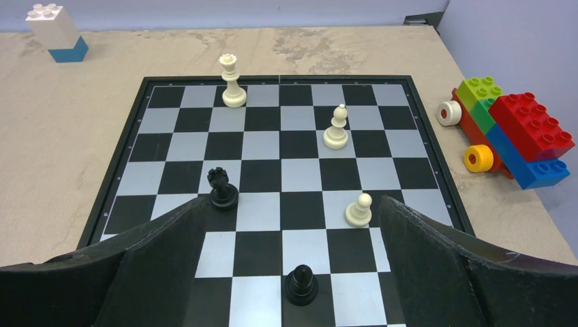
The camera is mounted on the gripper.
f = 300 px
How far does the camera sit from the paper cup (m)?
not in frame
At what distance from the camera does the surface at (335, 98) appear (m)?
0.328m
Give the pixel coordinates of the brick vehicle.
(511, 129)
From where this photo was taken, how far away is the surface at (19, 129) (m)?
0.318m
